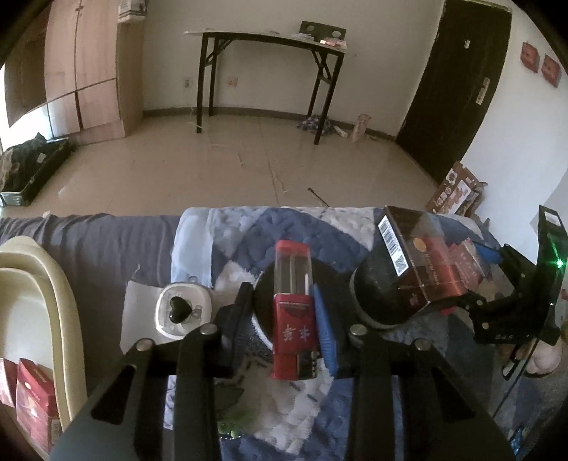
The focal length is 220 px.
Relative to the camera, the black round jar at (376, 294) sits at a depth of 5.7 in.
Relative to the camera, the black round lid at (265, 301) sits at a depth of 4.6 in.
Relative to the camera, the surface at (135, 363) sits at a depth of 2.0 in.
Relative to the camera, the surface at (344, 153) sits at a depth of 57.9 in.
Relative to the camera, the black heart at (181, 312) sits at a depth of 4.7 in.
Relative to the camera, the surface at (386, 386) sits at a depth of 1.8 in.
